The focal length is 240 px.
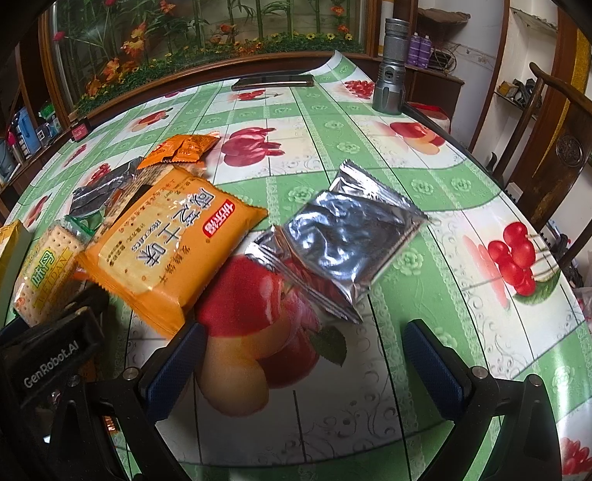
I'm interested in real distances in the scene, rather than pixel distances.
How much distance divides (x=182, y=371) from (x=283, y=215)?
116 millimetres

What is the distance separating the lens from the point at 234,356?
104 millimetres

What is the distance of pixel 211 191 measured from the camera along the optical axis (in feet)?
0.464

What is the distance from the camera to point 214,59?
897 millimetres

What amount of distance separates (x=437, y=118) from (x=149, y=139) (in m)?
1.176

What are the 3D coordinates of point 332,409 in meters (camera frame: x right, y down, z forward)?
(0.016, 0.075, 0.086)

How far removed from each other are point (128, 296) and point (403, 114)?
1.260 feet

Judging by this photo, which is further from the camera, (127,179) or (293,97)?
(293,97)

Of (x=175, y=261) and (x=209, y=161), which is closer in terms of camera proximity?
(x=175, y=261)

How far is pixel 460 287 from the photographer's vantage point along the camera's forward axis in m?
0.121

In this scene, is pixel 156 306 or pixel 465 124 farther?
pixel 465 124

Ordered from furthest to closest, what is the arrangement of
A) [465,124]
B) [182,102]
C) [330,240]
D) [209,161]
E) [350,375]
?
[465,124]
[182,102]
[209,161]
[330,240]
[350,375]

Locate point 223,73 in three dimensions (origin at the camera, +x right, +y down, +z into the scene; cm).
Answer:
(-36.6, -83.8, 93.7)

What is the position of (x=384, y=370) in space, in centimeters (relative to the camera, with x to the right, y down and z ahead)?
(4.2, 6.2, 9.6)

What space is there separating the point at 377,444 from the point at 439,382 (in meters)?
0.044

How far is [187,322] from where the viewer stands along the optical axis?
0.329 feet

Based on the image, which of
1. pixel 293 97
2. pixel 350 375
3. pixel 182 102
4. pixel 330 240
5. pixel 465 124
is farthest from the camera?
pixel 465 124

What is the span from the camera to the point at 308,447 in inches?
2.95

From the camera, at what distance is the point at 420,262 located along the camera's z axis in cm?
13.4

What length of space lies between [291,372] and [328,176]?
0.492 ft

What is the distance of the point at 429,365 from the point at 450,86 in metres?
1.624

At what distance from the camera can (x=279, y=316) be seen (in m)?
0.117

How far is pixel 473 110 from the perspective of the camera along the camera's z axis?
38.26 inches
